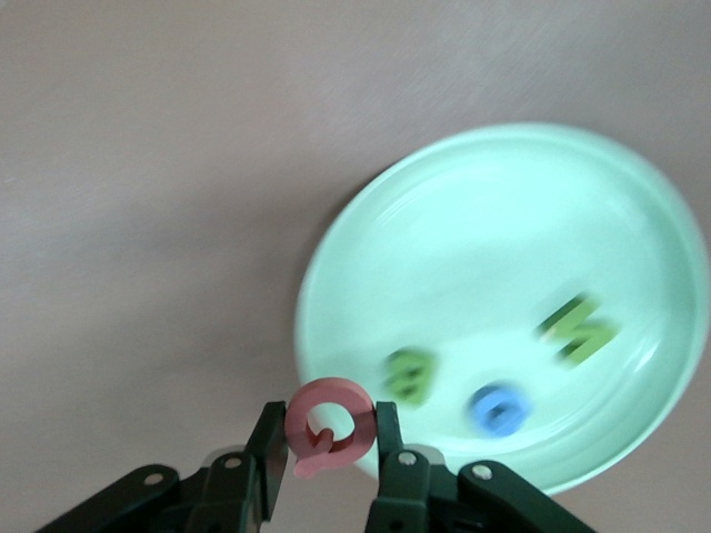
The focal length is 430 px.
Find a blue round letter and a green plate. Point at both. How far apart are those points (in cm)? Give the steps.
Blue round letter: at (499, 408), depth ~ 24.0 cm
Green plate: at (500, 301), depth ~ 23.0 cm
Gap in the image plane ~ 6.1 cm
Depth gap = 24.0 - 23.0 = 1.0 cm
Straight-line distance = sqrt(gap in the image plane**2 + depth gap**2) = sqrt(6.1**2 + 1.0**2) = 6.2 cm
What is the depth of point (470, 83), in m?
0.21
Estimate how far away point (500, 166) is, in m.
0.21
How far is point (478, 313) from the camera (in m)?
0.23
